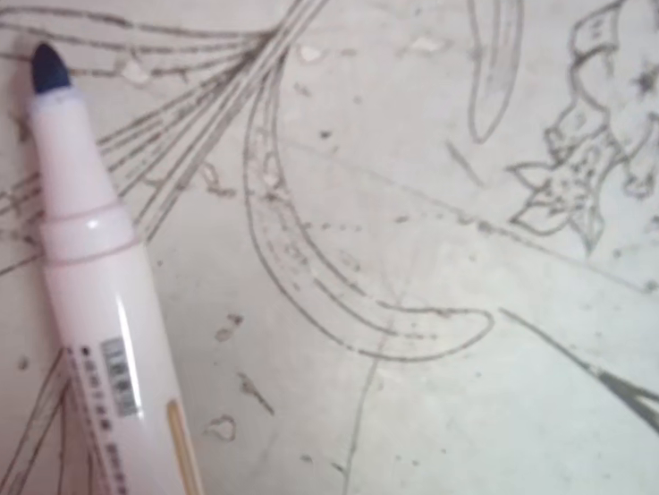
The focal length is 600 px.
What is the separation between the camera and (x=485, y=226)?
9.6 centimetres

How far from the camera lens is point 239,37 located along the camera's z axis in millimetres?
83

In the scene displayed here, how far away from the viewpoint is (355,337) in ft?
0.305

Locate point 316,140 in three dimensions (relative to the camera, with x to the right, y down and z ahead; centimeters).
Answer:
(-0.3, -1.4, 8.7)

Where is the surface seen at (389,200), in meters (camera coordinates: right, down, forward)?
(0.007, -0.006, 0.091)

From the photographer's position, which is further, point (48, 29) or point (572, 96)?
point (572, 96)

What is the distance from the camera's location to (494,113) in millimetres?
94

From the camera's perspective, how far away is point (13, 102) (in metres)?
0.076

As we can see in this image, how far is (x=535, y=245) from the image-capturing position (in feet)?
0.322

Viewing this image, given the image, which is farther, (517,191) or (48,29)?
(517,191)

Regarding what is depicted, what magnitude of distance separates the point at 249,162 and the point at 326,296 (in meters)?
0.022

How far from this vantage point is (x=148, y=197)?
82mm

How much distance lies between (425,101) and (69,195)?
5.1 centimetres

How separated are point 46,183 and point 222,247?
2.6cm

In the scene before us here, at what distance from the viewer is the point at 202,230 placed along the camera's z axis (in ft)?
0.278

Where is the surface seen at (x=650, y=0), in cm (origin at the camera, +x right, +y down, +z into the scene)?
(4.3, -3.2, 9.7)

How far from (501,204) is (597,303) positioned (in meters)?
0.022

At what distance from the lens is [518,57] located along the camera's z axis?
9.3 centimetres

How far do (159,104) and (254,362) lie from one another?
1.47 inches
